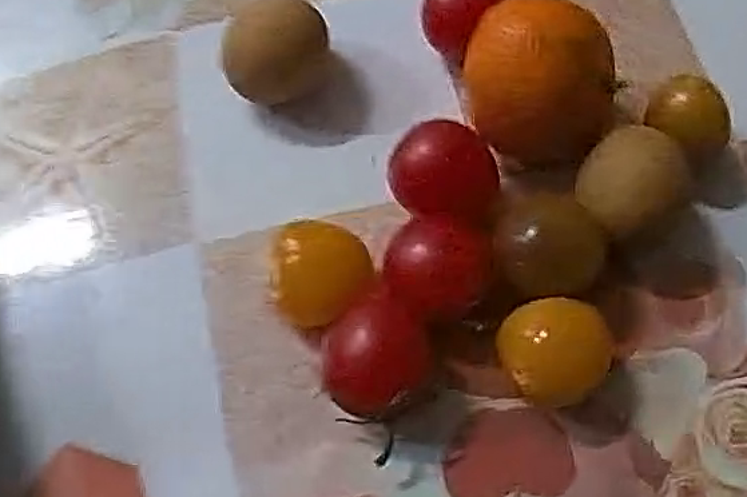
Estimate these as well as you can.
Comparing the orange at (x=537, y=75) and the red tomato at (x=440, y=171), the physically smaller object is the red tomato.
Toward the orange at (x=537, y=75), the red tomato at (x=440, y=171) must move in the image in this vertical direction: up.
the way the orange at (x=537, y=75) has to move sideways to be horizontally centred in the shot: left.
